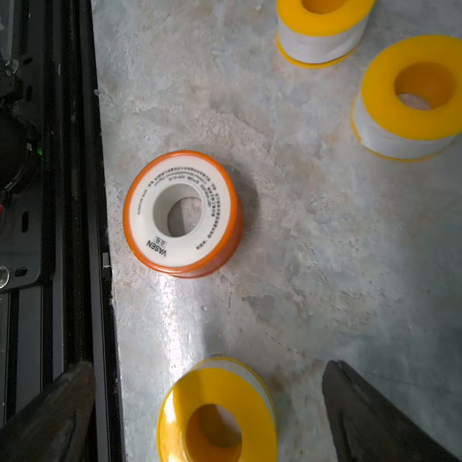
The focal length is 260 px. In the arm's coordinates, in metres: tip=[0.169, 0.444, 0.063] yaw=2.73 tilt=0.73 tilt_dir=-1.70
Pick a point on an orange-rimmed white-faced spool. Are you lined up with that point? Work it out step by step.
Orange-rimmed white-faced spool: at (182, 213)
Going straight down, the gripper lands at: (230, 345)
Error right in the image ~ -0.032 m
Error up in the image ~ 0.078 m
Image right, in the arm's axes = (cos(yaw), sin(yaw)) = (cos(2.73), sin(2.73)) = (-0.916, 0.400)
Image up, in the arm's axes = (-sin(yaw), cos(yaw)) = (-0.400, -0.916)
Move = error right * image right + error up * image up = -0.032 * (-0.916, 0.400) + 0.078 * (-0.400, -0.916) = (-0.002, -0.084) m
Target = tip + move = (0.169, 0.444) + (-0.002, -0.084) = (0.167, 0.360) m
Length of the move = sqrt((-0.002)**2 + (-0.084)**2) = 0.084 m
Lined up (within 0.02 m)? 0.084 >= 0.02, so no
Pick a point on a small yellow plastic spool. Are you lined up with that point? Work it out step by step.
Small yellow plastic spool: at (216, 419)
Going straight down, the gripper lands at: (230, 345)
Error right in the image ~ -0.006 m
Error up in the image ~ -0.033 m
Image right, in the arm's axes = (cos(yaw), sin(yaw)) = (cos(2.73), sin(2.73)) = (-0.916, 0.400)
Image up, in the arm's axes = (-sin(yaw), cos(yaw)) = (-0.400, -0.916)
Move = error right * image right + error up * image up = -0.006 * (-0.916, 0.400) + (-0.033) * (-0.400, -0.916) = (0.019, 0.028) m
Target = tip + move = (0.169, 0.444) + (0.019, 0.028) = (0.188, 0.472) m
Length of the move = sqrt(0.019**2 + 0.028**2) = 0.034 m
Lined up (within 0.02 m)? 0.034 >= 0.02, so no
